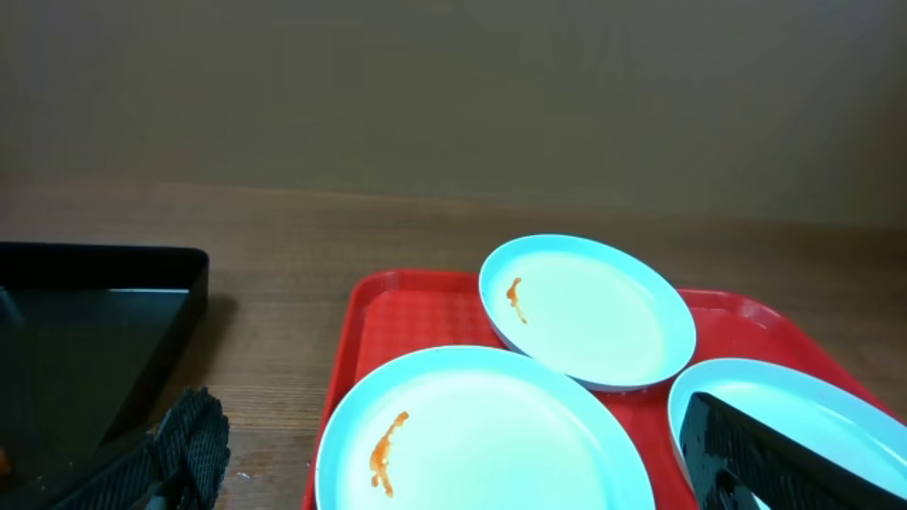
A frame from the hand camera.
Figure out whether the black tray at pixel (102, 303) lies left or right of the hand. Left
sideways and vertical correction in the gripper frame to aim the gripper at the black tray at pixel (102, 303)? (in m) 0.278m left; 0.120m down
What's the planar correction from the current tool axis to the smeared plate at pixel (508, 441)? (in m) 0.034m right; 0.161m down
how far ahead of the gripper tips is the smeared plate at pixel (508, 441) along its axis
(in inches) 5.5in
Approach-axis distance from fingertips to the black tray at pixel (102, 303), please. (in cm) 23.6cm
